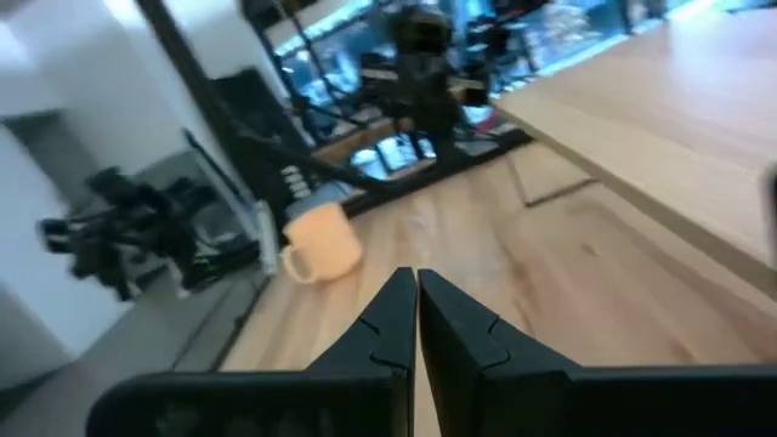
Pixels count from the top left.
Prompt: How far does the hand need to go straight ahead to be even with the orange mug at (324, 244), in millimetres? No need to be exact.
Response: 397 mm

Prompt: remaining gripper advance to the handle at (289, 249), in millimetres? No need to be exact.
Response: 384 mm

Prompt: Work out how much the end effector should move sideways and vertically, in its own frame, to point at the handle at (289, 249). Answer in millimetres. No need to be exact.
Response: 142 mm left; 170 mm down

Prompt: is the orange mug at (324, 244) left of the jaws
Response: yes

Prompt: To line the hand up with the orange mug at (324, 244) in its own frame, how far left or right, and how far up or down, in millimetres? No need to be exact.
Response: 96 mm left; 168 mm down

